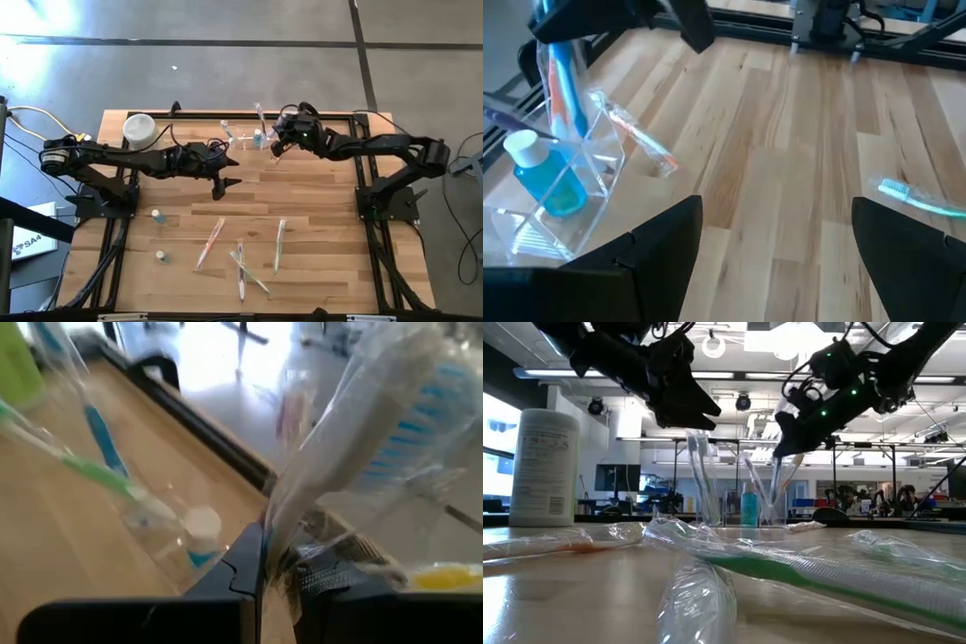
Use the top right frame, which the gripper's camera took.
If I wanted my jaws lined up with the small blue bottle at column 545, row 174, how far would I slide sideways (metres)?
My estimate is 0.178 metres left.
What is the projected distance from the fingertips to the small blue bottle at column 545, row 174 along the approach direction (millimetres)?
120 millimetres more.
